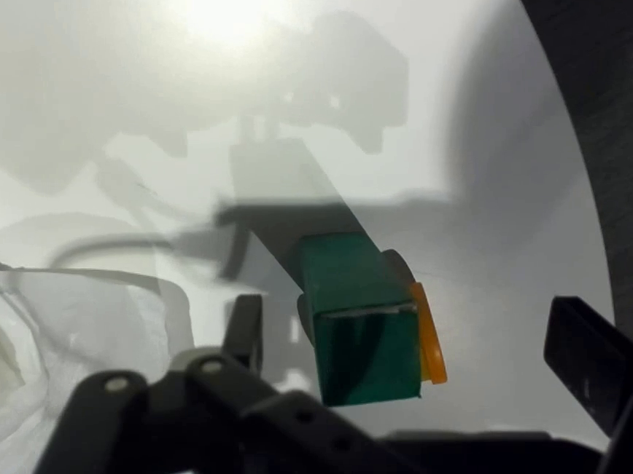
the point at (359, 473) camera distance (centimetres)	7.7
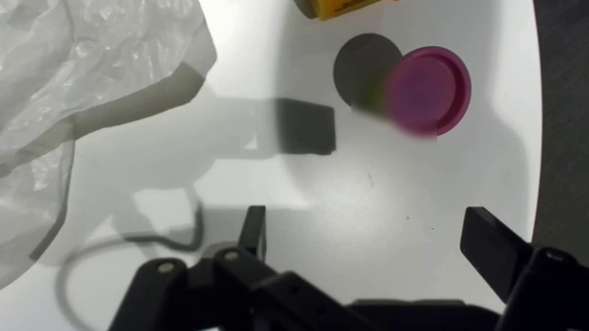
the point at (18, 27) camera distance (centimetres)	20.0
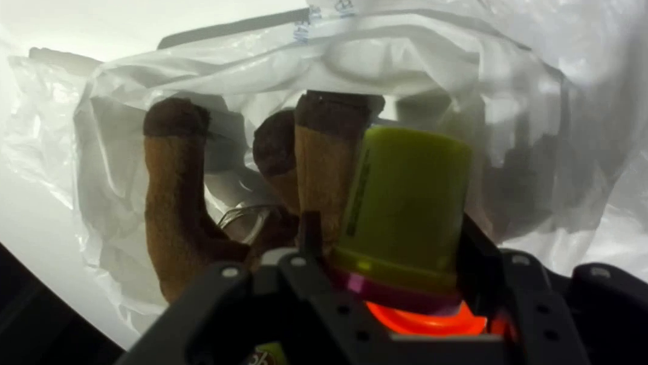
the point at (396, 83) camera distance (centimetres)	17.9
